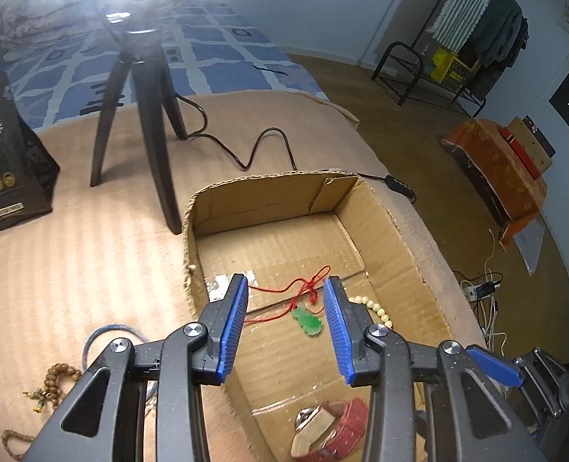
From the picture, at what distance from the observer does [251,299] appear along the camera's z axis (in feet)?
0.66

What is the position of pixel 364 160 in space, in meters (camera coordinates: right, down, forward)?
(0.124, -0.107, 0.365)

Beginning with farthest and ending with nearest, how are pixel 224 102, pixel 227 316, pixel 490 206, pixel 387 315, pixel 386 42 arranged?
pixel 386 42 > pixel 490 206 > pixel 224 102 > pixel 387 315 > pixel 227 316

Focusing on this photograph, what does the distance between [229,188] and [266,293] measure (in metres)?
0.09

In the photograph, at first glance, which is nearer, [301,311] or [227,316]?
[227,316]

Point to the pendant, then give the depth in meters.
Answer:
(307, 320), 0.206 meters

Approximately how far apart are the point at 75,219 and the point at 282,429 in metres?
0.27

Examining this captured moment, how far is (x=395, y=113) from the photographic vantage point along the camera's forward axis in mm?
1302

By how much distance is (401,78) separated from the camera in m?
1.79

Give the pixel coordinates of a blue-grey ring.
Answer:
[113,332]

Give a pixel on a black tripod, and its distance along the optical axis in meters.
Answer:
[152,110], 0.153 meters

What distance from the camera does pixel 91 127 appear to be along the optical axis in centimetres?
24.6

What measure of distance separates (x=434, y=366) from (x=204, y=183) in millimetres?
257

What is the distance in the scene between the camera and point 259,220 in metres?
0.24

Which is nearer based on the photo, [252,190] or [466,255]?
[252,190]

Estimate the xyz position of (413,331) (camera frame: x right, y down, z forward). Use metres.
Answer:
(0.122, 0.097, 0.205)

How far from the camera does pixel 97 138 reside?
0.18 m

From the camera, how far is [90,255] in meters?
0.18

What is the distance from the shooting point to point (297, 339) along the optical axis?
198 mm

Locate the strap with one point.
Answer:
[332, 430]

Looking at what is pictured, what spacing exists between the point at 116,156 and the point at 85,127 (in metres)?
0.09
